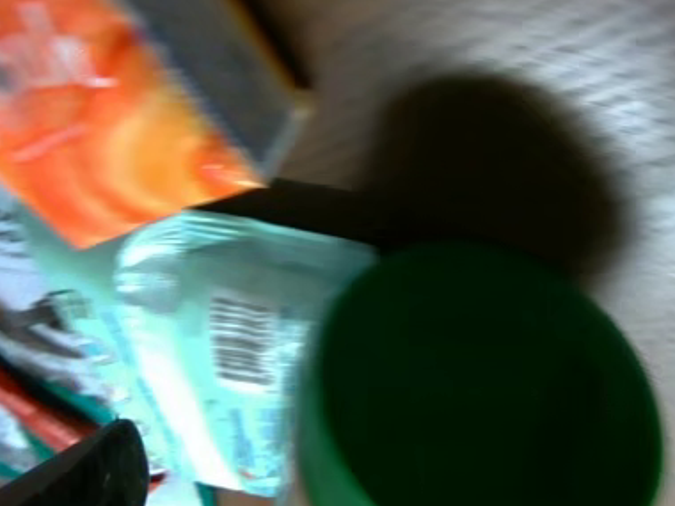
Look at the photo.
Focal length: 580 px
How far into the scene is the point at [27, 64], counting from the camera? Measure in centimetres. approximately 8.7 cm
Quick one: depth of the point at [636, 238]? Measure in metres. approximately 0.109 m
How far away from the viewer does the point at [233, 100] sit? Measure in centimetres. approximately 9.2 cm
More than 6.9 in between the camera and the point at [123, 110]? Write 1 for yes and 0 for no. 0
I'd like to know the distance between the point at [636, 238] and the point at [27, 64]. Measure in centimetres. approximately 10.9 cm
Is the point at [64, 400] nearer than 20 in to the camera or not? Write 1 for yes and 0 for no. 1
